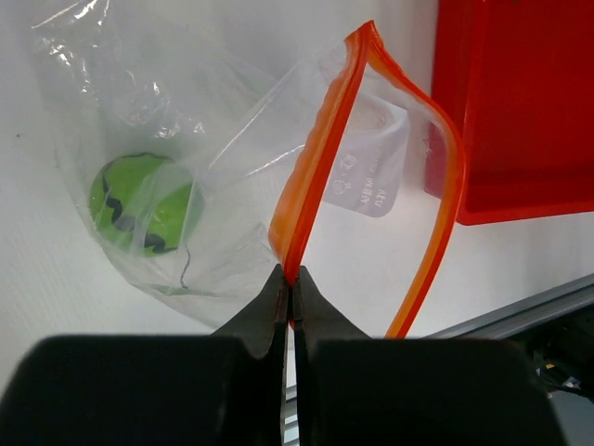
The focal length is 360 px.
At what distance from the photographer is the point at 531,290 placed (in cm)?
49.4

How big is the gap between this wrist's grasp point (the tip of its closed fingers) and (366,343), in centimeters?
11.6

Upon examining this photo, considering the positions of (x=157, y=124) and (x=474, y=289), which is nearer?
(x=157, y=124)

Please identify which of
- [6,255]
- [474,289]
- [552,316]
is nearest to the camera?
[6,255]

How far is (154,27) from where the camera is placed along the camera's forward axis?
0.29m

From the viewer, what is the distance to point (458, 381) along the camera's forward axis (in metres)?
0.03

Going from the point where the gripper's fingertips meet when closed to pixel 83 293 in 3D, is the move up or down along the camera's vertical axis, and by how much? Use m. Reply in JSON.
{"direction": "down", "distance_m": 0.044}

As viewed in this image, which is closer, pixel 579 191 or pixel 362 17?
pixel 362 17

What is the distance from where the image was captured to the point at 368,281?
420 millimetres

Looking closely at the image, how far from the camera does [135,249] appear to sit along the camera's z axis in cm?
30.7

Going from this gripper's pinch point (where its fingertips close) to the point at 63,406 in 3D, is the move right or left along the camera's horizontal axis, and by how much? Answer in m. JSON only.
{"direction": "left", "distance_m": 0.018}

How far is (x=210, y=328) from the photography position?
1.264 feet

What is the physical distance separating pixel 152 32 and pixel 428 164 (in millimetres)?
295

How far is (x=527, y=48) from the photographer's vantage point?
38.4 cm

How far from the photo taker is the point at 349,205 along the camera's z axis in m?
0.38

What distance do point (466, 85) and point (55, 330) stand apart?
17.15 inches

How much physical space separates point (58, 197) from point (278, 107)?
0.21 metres

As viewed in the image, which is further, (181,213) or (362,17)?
(362,17)

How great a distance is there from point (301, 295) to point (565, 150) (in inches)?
18.75

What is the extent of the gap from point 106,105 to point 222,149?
0.333 feet

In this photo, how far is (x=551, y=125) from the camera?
421 mm

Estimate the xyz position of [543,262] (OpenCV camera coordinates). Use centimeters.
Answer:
(33.2, 4.9, 48.5)

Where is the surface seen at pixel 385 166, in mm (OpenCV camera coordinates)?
(90, -61, 372)

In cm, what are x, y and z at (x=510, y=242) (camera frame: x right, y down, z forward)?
(27.1, 2.0, 45.9)

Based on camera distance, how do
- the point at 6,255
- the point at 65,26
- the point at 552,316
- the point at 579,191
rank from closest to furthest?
the point at 65,26 → the point at 6,255 → the point at 579,191 → the point at 552,316

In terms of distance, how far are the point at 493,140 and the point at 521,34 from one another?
0.360 ft

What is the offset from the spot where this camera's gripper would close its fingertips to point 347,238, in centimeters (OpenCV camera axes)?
(5.6, -0.6, 24.8)
